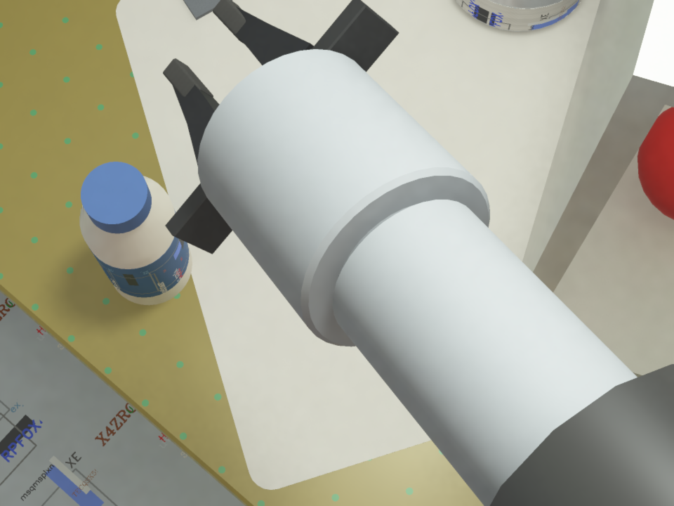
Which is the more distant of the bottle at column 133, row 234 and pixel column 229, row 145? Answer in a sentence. As for the bottle at column 133, row 234 and pixel column 229, row 145, the farther away is the bottle at column 133, row 234.
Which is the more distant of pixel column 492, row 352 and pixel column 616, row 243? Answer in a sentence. As for pixel column 492, row 352 and pixel column 616, row 243, the farther away is pixel column 616, row 243.
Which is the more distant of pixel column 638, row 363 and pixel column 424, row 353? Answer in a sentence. As for pixel column 638, row 363 and pixel column 424, row 353, the farther away is pixel column 638, row 363.
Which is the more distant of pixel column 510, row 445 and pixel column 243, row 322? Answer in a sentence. As for pixel column 510, row 445 and pixel column 243, row 322, the farther away is pixel column 243, row 322.
